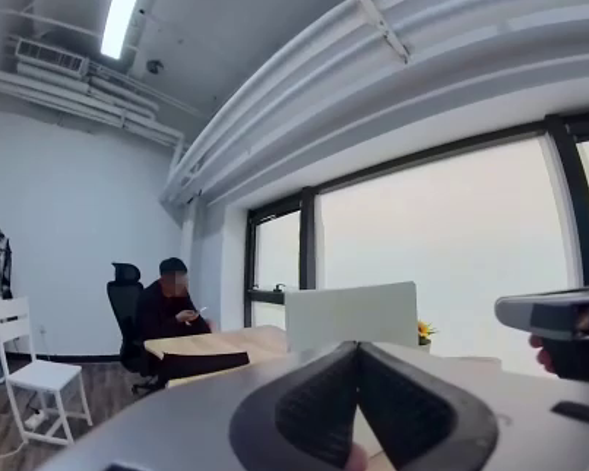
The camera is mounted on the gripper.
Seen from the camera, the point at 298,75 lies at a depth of 1.02 m.
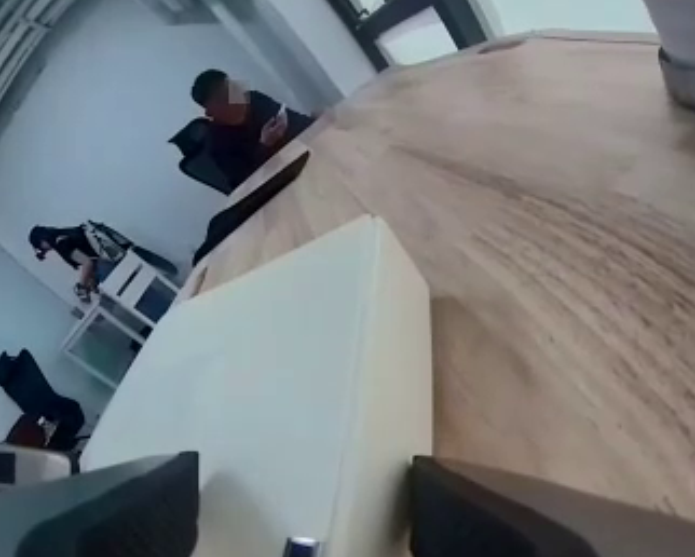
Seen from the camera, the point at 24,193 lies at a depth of 2.30 m.
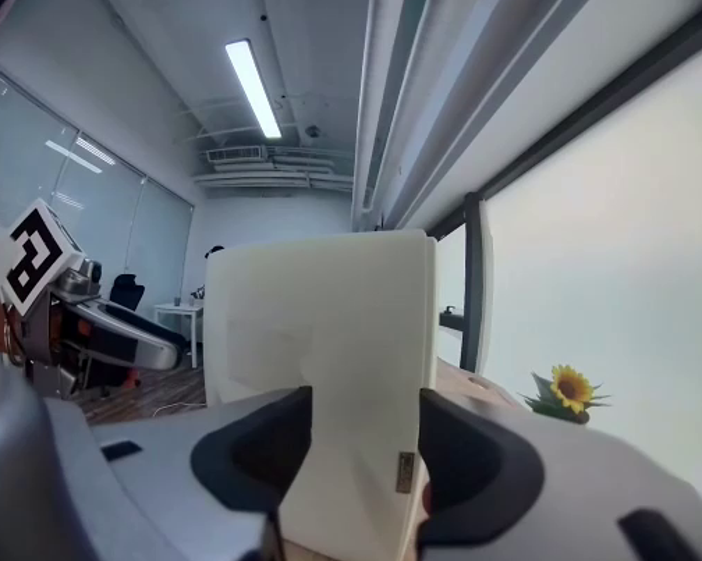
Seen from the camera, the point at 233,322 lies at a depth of 0.18 m.
